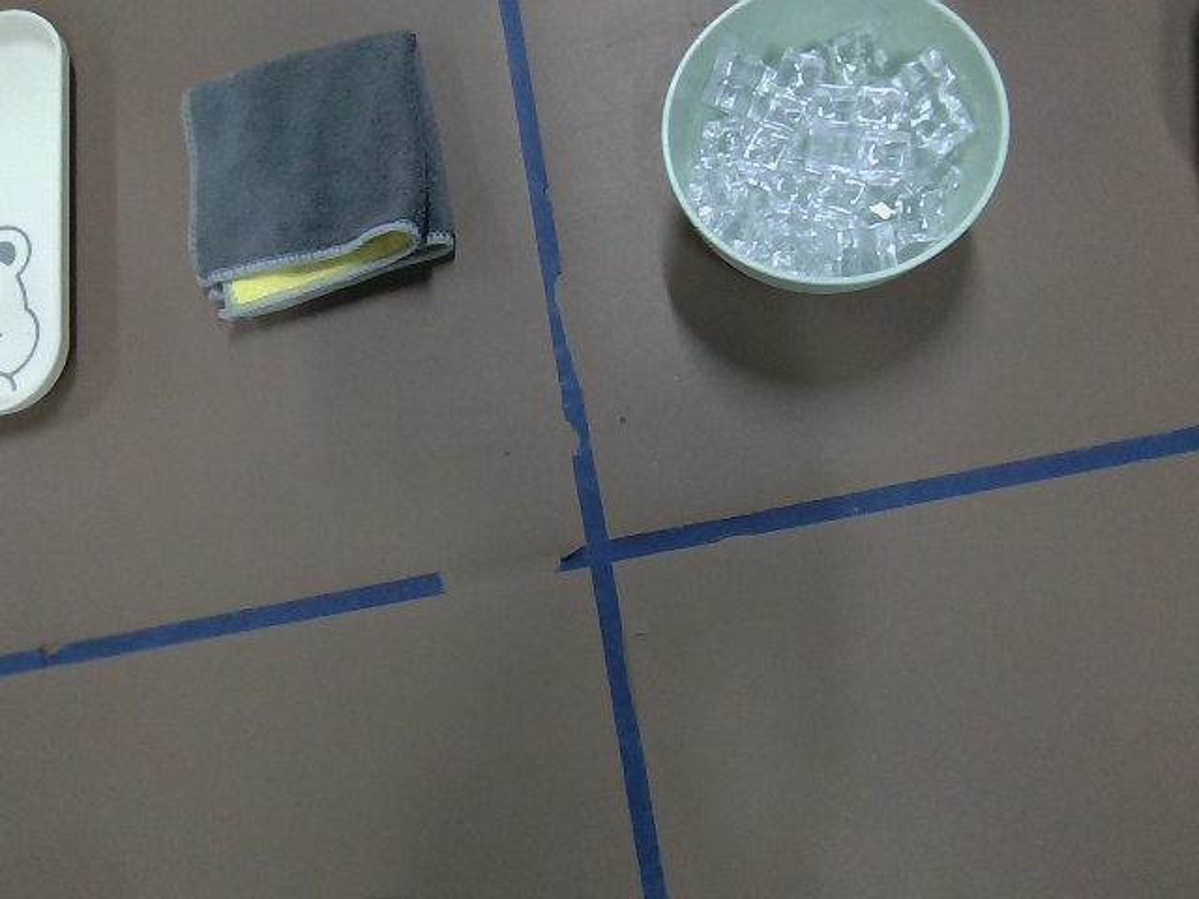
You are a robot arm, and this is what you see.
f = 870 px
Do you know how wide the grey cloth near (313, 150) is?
Around 4.9 inches

